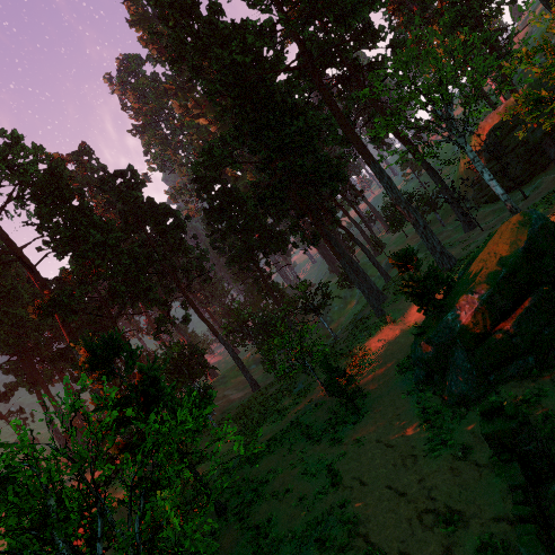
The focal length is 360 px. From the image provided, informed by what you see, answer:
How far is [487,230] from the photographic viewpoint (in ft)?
105

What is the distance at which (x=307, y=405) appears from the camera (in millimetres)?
25214

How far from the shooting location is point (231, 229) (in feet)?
125

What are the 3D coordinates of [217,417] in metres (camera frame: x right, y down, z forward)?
(-6.42, 15.06, 38.32)

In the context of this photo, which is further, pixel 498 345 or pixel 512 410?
pixel 498 345

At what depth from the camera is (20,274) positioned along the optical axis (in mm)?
49125

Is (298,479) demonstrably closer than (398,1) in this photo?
Yes

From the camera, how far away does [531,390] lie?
1331cm

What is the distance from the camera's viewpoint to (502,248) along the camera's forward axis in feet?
46.9

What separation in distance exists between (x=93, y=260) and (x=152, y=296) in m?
7.07

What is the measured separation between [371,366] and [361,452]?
26.9ft

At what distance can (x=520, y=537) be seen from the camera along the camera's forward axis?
8.07m

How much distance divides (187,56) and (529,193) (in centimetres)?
3377

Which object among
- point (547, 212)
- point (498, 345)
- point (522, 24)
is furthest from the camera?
point (522, 24)

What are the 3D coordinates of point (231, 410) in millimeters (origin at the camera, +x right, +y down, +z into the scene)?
(-4819, 14113, 38047)

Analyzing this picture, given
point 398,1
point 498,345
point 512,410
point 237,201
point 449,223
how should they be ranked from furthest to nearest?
point 398,1
point 449,223
point 237,201
point 498,345
point 512,410

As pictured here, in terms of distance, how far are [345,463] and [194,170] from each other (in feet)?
108

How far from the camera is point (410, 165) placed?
72.4 metres

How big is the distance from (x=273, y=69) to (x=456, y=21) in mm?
16752

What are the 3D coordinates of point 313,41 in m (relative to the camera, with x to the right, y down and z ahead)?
(3.57, -23.46, 36.42)

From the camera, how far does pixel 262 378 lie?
44244mm

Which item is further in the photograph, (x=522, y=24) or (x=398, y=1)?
(x=522, y=24)

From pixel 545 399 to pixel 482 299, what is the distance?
159 inches
